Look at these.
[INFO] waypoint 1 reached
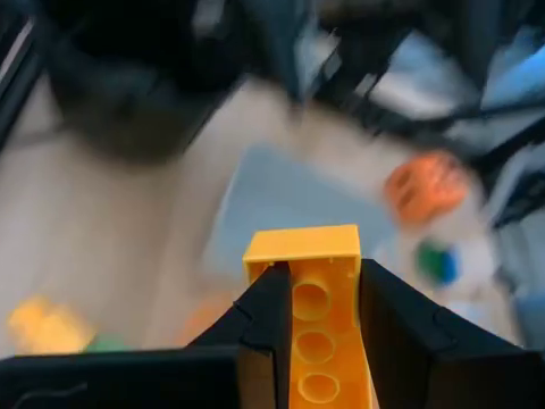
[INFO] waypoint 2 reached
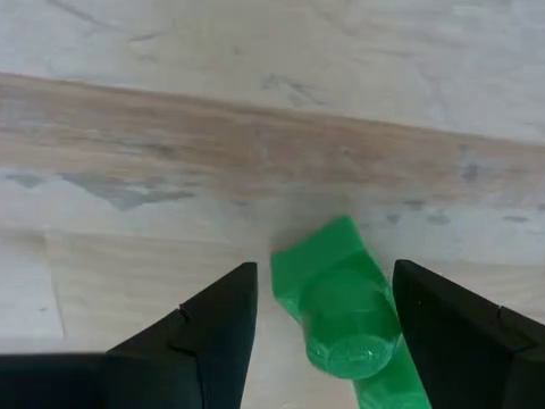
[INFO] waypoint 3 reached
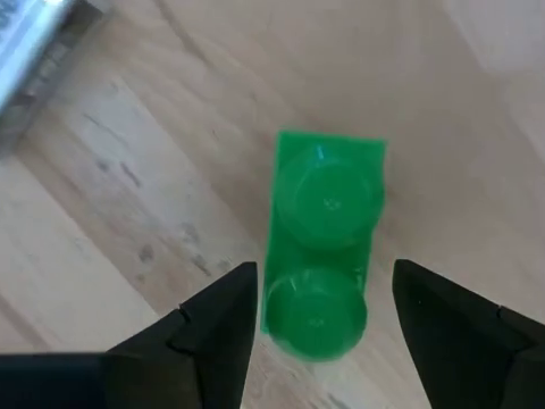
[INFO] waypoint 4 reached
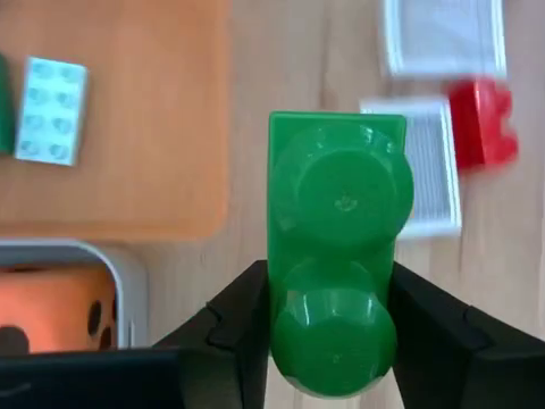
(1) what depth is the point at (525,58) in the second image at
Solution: around 3.9 inches
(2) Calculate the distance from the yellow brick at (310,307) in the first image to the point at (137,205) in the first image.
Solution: around 12.3 inches
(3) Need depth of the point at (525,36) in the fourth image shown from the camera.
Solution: around 11.1 inches
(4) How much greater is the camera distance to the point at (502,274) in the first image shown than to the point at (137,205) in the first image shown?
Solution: around 9.3 inches
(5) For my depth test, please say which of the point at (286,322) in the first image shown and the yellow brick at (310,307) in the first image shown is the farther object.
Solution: the yellow brick at (310,307) in the first image shown
